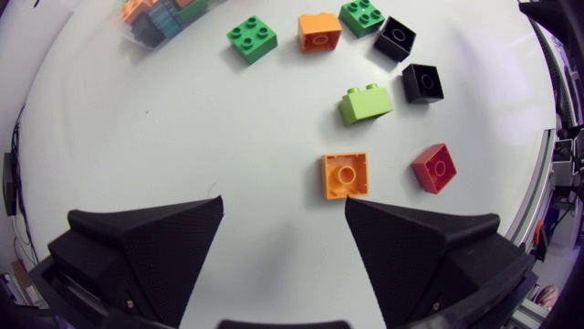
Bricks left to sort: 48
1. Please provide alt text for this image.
A wide-angle view from a gripper shows colourful toy building pieces scattered across a white surface.
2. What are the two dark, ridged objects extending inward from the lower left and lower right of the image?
They are the fingers of a gripper.
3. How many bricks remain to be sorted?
There are 48 bricks left to sort.
4. Which one's further back, the red brick at pixel [433, 168] or point [242, 9]?
point [242, 9]
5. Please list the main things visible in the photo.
Toy bricks, gripper fingers, white table
6. Find the depth of the lime brick at pixel [366, 103]. (Unit: centimetres)
roughly 13 cm
